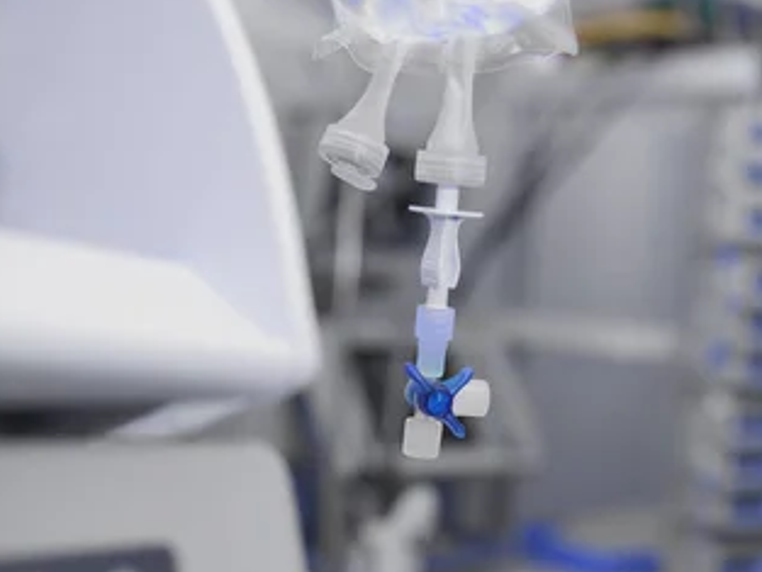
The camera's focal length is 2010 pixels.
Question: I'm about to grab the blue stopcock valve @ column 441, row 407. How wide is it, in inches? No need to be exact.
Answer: About 1 inch.

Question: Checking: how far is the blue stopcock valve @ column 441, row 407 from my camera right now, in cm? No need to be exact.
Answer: It's about 62 centimeters away.

